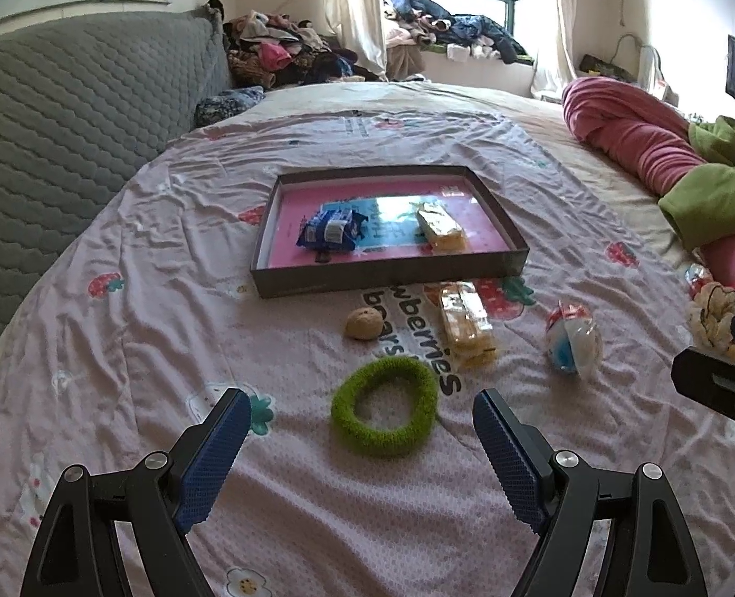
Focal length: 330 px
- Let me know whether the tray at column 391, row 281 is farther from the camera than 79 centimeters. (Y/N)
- N
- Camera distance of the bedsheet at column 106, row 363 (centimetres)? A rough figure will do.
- 25 centimeters
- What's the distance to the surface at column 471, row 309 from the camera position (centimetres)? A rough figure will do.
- 27 centimeters
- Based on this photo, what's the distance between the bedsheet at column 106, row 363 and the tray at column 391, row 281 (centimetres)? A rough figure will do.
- 32 centimeters
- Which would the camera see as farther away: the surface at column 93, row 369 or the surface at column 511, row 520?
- the surface at column 93, row 369
